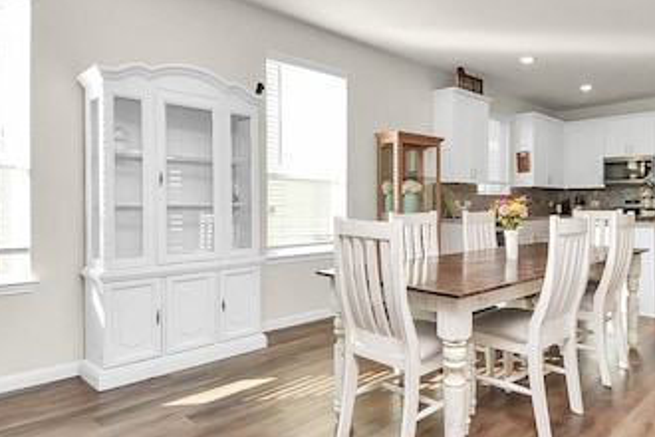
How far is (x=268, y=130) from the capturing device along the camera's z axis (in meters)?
4.77

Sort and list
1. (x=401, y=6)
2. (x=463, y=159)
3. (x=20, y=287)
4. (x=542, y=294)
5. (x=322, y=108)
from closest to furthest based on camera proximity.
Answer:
(x=542, y=294)
(x=20, y=287)
(x=401, y=6)
(x=322, y=108)
(x=463, y=159)

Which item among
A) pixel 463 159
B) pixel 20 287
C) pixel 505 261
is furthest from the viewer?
pixel 463 159

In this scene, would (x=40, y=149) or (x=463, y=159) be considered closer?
(x=40, y=149)

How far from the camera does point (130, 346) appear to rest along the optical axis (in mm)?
3601

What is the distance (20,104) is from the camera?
363 cm

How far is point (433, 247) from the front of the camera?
136 inches

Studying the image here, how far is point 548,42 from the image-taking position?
4837mm

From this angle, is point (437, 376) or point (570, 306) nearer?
point (570, 306)

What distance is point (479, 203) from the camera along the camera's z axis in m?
6.62

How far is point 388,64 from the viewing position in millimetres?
5592

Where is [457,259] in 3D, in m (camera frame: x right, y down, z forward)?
(0.83, 0.25, 3.22)

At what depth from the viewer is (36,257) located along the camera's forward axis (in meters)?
3.66

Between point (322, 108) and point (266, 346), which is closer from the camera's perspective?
point (266, 346)

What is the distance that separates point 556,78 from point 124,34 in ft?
15.4

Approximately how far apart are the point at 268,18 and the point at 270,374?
2901 millimetres

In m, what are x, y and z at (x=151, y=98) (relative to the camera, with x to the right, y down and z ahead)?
(-1.06, -0.77, 3.74)

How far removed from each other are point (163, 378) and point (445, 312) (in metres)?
2.20

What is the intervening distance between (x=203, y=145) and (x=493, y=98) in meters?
4.36

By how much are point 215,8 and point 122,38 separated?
0.77 meters

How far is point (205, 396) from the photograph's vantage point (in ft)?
10.6

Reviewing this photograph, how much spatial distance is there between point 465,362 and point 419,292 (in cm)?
35

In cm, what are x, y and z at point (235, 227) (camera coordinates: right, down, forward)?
(-63, 7, 418)
